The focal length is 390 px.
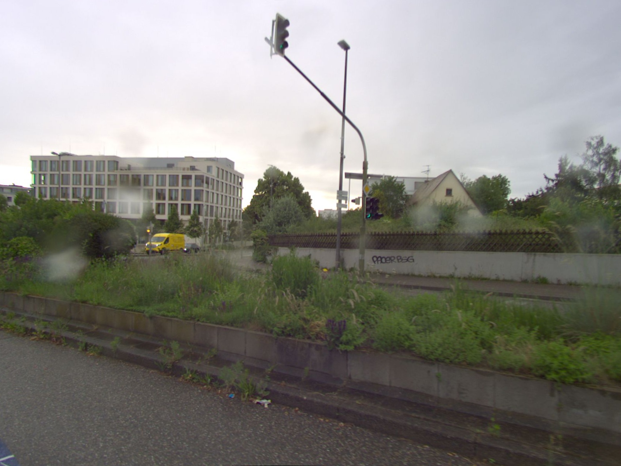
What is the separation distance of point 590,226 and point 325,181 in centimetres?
973

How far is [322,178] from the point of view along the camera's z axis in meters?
17.7

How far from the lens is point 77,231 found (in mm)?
9116

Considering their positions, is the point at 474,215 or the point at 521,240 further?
the point at 474,215

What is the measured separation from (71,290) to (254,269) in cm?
317

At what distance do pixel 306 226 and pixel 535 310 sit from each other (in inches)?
533

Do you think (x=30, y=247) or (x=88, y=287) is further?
(x=30, y=247)

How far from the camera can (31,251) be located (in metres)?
9.38

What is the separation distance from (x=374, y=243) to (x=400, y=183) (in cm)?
6255

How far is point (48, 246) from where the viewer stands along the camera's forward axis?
396 inches

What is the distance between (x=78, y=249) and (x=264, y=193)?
4224 centimetres

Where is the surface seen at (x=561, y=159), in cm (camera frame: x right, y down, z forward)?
(3588, -1022, 5839)

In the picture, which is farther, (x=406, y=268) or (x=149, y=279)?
(x=406, y=268)

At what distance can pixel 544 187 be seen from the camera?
197 ft

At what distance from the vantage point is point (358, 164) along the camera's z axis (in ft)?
50.3

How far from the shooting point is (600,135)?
5967cm

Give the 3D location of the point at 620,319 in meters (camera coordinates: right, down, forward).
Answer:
(8.67, 2.35, 11.60)

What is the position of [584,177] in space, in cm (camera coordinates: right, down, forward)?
(3905, -770, 5848)

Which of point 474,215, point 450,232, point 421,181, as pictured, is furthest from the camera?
point 421,181

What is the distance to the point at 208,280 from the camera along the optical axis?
6196 mm

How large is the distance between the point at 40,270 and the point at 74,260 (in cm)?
160

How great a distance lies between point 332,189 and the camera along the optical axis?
1772 centimetres

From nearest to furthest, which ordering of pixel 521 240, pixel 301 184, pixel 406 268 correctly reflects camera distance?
pixel 521 240 → pixel 406 268 → pixel 301 184
